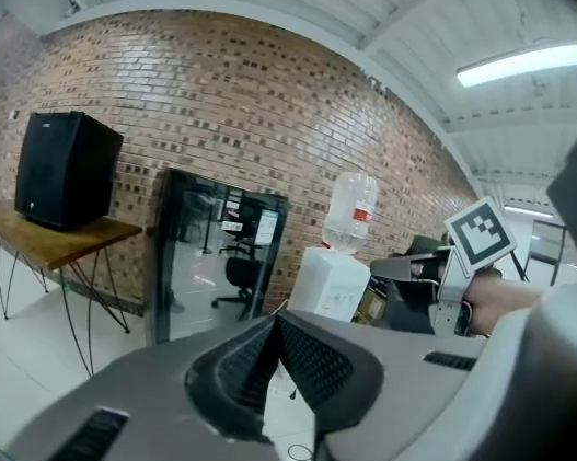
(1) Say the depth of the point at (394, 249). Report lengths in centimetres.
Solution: 159.9 centimetres
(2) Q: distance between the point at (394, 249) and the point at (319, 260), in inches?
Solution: 47.7 inches
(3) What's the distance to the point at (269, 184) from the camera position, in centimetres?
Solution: 105.2 centimetres
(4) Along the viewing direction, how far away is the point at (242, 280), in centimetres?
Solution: 50.3 centimetres
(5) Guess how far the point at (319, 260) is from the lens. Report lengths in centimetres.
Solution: 85.8 centimetres
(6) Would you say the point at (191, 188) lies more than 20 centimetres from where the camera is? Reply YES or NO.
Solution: YES
